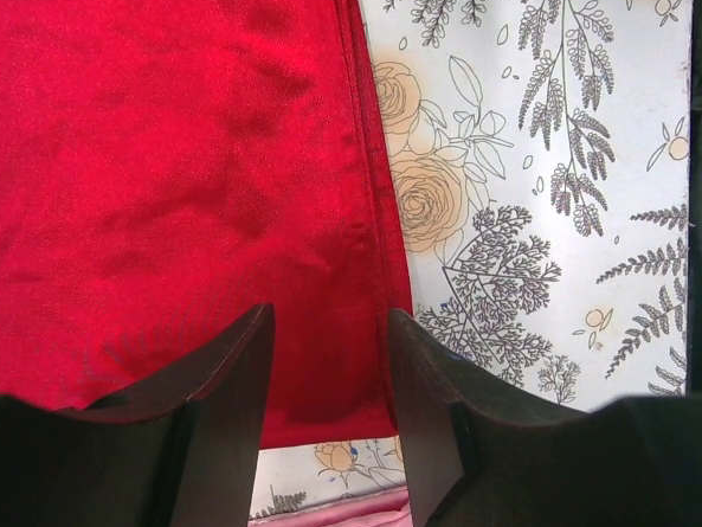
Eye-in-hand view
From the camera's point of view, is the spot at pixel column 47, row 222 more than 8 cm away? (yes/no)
Yes
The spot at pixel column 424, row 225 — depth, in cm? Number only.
18.7
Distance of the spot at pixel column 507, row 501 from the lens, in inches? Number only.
2.2
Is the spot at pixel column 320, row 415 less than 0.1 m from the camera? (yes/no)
No
